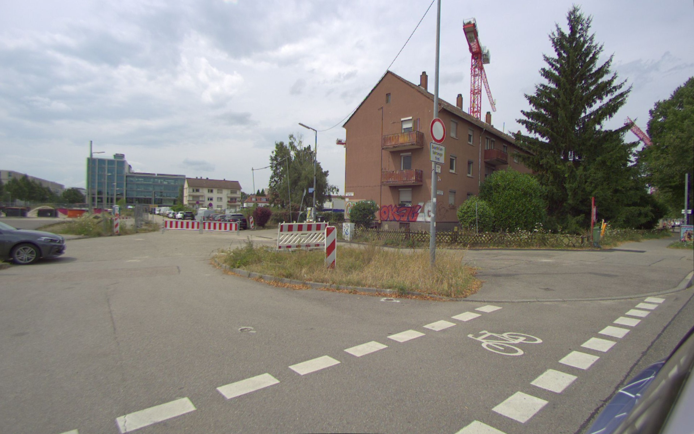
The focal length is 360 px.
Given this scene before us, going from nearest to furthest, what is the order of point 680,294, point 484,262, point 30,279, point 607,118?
point 680,294
point 30,279
point 484,262
point 607,118

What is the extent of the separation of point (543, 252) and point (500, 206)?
13.7 metres

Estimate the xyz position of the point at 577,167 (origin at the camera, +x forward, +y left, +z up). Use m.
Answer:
(26.68, -17.49, 3.27)

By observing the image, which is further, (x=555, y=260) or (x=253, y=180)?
(x=253, y=180)

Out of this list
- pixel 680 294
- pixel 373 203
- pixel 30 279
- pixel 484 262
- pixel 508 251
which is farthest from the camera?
pixel 373 203

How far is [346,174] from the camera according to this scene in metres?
33.0

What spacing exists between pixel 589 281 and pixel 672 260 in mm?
6458

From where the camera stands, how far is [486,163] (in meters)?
33.8

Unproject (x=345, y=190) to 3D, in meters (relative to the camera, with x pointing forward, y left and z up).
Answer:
(33.06, -0.30, 1.98)

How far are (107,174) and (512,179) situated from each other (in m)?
69.3

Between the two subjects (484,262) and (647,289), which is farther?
(484,262)

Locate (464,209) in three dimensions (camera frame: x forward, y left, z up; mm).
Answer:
(24622, -8354, 250)

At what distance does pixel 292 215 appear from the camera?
36036 mm

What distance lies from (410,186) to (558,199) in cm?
1235

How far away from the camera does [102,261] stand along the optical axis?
37.6ft

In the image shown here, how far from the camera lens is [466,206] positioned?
962 inches

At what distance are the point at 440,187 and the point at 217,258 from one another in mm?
19689

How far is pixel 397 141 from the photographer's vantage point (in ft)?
92.0

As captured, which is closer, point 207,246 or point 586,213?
point 207,246

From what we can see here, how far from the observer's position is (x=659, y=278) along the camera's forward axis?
8468mm

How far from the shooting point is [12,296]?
21.7ft

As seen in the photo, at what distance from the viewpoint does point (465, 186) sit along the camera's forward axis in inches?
1195

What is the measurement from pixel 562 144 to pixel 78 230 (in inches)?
1428
